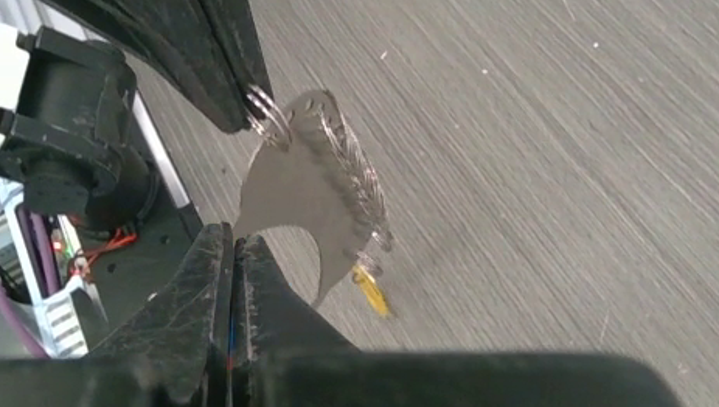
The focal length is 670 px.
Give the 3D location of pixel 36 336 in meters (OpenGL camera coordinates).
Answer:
(-0.215, -0.089, -0.423)

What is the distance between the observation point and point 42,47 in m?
0.32

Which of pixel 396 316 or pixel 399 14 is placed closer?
pixel 396 316

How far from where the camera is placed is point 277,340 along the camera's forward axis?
8.6cm

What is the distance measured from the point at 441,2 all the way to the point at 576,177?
16.0 cm

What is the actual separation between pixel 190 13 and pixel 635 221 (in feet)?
1.15

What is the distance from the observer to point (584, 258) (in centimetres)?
41.8

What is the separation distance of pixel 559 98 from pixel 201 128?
0.24 metres

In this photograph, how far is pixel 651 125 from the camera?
44.7 cm

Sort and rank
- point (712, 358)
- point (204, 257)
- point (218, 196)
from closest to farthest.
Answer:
point (204, 257) → point (712, 358) → point (218, 196)

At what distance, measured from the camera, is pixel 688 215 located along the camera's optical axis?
0.42m

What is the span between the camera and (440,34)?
48.6 cm

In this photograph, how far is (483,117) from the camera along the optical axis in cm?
45.8

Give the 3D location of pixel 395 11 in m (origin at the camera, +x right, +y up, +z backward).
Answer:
(0.025, 0.141, -0.497)

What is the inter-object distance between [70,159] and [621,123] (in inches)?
13.14

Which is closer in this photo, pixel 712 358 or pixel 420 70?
pixel 712 358

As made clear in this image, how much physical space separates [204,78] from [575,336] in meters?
0.31

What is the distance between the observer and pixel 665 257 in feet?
1.36

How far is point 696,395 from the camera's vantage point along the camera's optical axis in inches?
15.20

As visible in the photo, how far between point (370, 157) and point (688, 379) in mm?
215

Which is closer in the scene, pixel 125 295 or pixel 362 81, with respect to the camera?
pixel 125 295

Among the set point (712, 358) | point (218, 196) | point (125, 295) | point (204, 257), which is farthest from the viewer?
point (218, 196)

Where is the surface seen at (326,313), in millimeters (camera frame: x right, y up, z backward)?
(-21, -67, -417)
